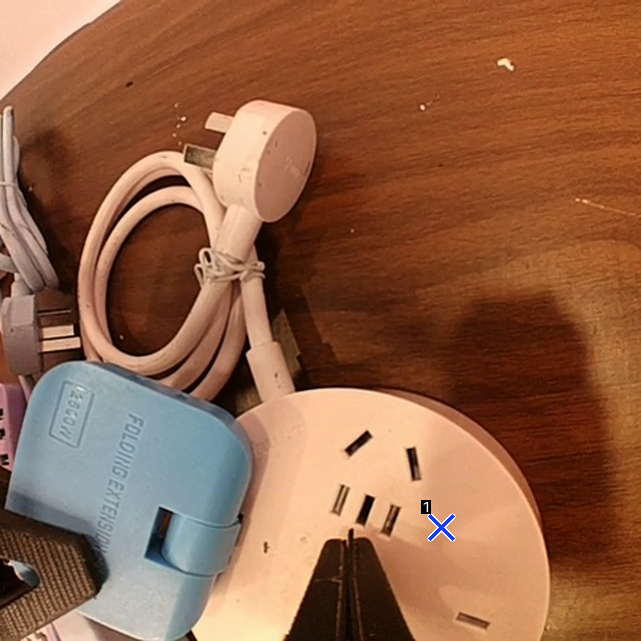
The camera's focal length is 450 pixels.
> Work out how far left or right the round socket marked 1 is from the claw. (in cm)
right: 1.9 centimetres
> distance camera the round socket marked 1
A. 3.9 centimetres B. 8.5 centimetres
B
